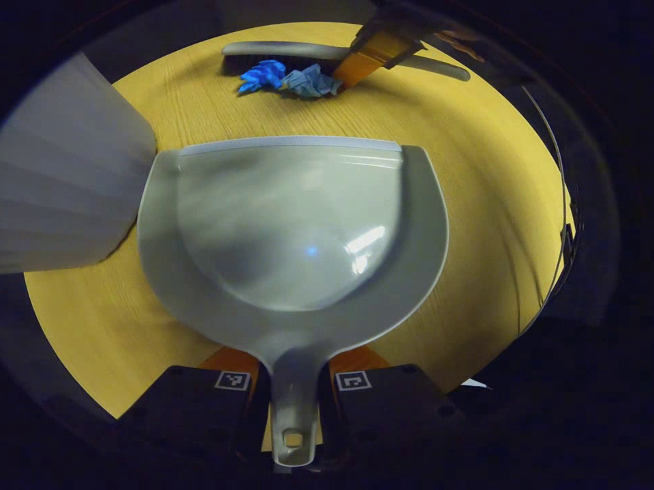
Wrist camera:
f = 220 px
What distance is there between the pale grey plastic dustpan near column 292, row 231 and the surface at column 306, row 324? About 6.5 cm
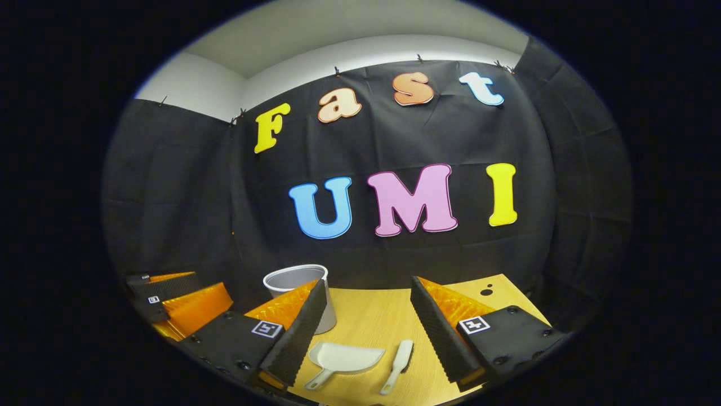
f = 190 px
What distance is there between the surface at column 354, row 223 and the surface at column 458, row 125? About 53.3 cm
